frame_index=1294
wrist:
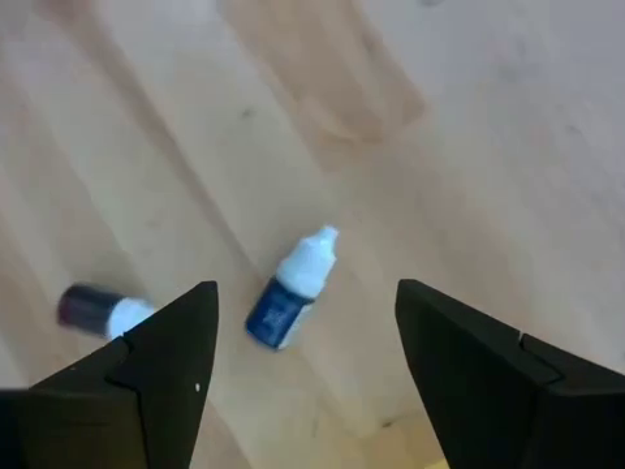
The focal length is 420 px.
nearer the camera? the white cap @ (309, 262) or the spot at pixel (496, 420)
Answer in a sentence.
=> The spot at pixel (496, 420) is nearer the lens.
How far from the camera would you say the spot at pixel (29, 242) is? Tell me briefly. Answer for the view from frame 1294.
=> 18.2 cm, roughly.
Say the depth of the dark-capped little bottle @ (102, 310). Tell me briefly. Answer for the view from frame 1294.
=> Roughly 16.3 cm from the viewpoint.
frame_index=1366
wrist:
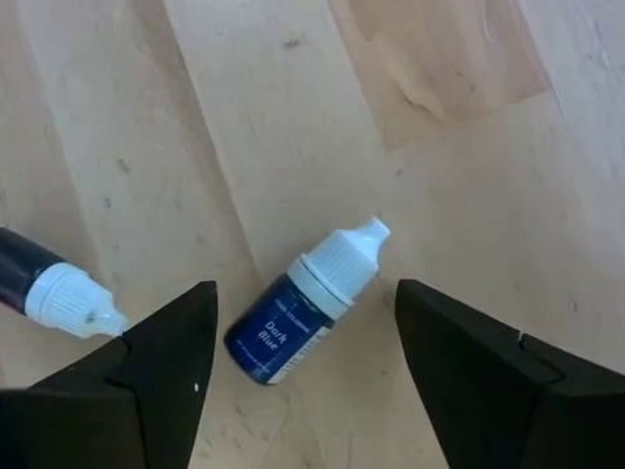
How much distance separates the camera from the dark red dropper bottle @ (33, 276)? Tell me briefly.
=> Roughly 10.9 cm.
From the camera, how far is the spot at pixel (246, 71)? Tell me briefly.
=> Maybe 11.8 cm.
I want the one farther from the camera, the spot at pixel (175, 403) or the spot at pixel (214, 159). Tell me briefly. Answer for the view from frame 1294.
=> The spot at pixel (214, 159).
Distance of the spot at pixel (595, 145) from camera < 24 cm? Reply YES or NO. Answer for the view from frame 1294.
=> YES
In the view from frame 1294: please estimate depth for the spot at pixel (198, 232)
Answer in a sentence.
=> Its depth is about 17.0 cm.
